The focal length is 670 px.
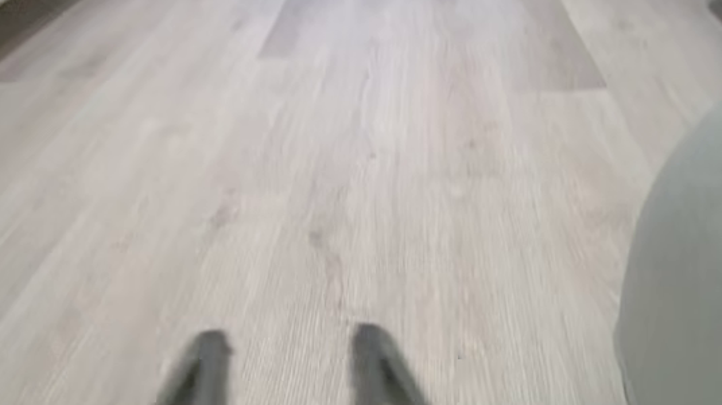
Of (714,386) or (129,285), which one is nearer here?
(714,386)

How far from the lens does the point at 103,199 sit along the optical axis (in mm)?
1143

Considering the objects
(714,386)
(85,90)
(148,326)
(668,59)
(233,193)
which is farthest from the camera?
(85,90)

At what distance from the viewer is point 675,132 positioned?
114.6cm

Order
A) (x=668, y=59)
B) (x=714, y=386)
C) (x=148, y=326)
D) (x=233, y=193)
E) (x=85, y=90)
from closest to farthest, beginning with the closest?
(x=714, y=386) → (x=148, y=326) → (x=233, y=193) → (x=668, y=59) → (x=85, y=90)

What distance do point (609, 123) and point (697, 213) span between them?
78.7 cm

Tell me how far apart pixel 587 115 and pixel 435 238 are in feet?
1.454

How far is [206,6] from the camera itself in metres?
2.088

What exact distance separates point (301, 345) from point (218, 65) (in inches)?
40.20

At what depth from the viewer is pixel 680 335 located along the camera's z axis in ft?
1.478

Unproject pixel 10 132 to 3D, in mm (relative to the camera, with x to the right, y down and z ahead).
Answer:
(-789, -158, 1435)

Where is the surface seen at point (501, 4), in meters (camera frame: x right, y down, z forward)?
(0.354, -0.502, 1.788)

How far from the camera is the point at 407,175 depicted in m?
1.112

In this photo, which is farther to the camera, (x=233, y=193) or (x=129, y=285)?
(x=233, y=193)

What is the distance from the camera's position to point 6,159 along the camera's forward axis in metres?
1.317

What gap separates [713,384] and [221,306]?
611mm

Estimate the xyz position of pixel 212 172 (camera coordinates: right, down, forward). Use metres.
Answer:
(-0.268, -0.052, 1.184)

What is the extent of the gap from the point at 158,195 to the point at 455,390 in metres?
0.647

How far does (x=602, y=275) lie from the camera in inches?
33.91

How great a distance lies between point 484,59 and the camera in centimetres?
148.9

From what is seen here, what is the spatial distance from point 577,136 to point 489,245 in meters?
0.336

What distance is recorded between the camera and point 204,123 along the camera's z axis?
1.371 metres

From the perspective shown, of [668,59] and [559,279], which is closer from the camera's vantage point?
[559,279]
